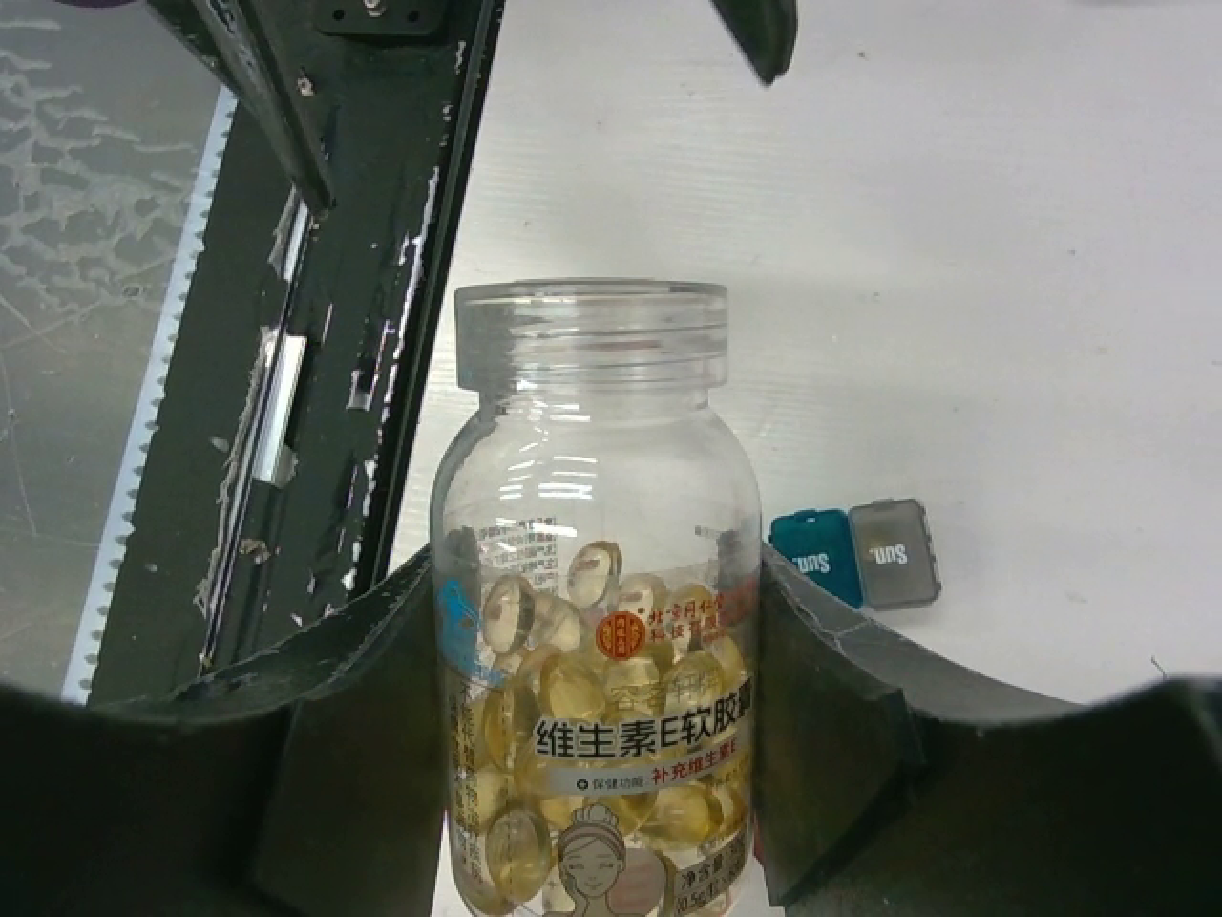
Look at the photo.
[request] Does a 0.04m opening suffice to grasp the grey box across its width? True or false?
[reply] true
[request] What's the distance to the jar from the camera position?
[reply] 0.094m
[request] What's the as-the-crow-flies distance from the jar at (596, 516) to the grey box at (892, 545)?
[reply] 0.210m
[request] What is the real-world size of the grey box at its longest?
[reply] 0.039m
